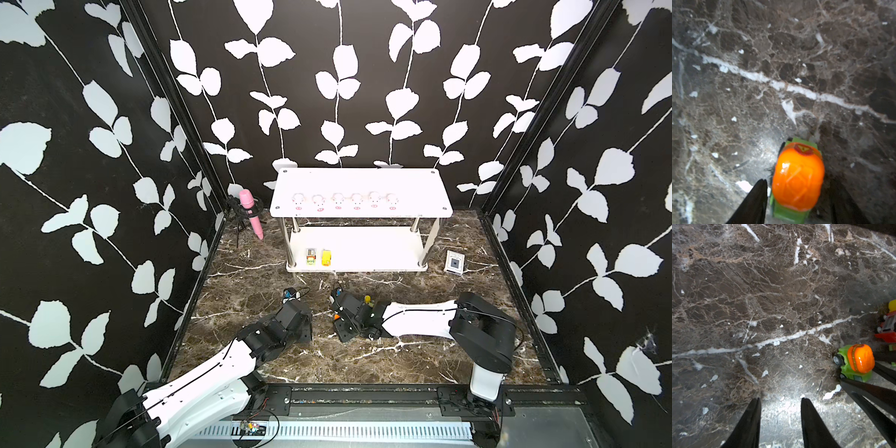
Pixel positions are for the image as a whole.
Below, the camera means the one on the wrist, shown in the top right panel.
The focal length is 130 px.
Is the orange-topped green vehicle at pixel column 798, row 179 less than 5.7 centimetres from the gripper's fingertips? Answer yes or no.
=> Yes
